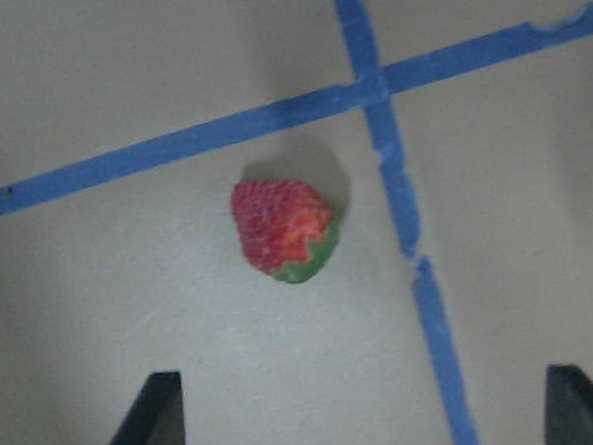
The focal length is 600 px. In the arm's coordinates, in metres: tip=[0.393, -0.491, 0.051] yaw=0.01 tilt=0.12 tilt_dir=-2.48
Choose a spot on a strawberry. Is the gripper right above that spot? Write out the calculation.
Strawberry: at (289, 234)
Going straight down, the gripper lands at: (364, 299)
Offset right in the image ~ -0.023 m
Offset up in the image ~ 0.032 m
Image right, in the arm's axes = (cos(yaw), sin(yaw)) = (cos(0.01), sin(0.01)) = (1.000, 0.010)
Image up, in the arm's axes = (-sin(yaw), cos(yaw)) = (-0.010, 1.000)
Move = offset right * image right + offset up * image up = -0.023 * (1.000, 0.010) + 0.032 * (-0.010, 1.000) = (-0.023, 0.032) m
New position = tip + move = (0.393, -0.491) + (-0.023, 0.032) = (0.370, -0.459) m
Length of the move = sqrt((-0.023)**2 + 0.032**2) = 0.039 m
Lined up (within 0.02 m)? 0.039 >= 0.02, so no
